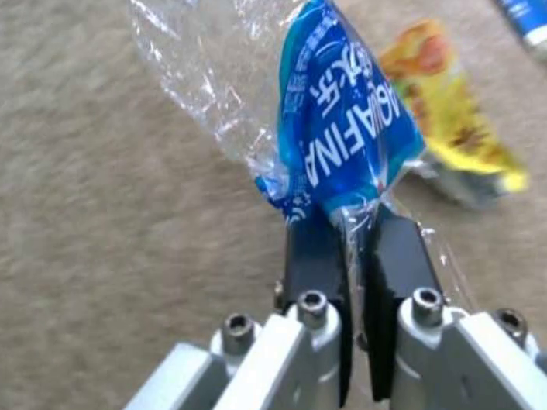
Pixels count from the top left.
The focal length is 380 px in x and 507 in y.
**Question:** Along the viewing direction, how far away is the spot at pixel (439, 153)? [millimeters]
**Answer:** The camera sees the spot at pixel (439, 153) at a depth of 197 millimeters.

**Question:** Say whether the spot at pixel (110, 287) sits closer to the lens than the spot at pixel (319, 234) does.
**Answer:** No

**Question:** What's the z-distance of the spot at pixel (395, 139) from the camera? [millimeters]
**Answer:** The estimated depth of the spot at pixel (395, 139) from the camera is 115 millimeters.

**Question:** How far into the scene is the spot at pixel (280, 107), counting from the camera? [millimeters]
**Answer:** From the viewpoint of this photo, the spot at pixel (280, 107) is 115 millimeters away.

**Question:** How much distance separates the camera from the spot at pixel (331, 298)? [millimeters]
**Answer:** The image puts the spot at pixel (331, 298) at a depth of 92 millimeters.

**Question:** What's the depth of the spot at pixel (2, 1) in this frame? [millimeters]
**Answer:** The spot at pixel (2, 1) has a depth from the camera of 212 millimeters.

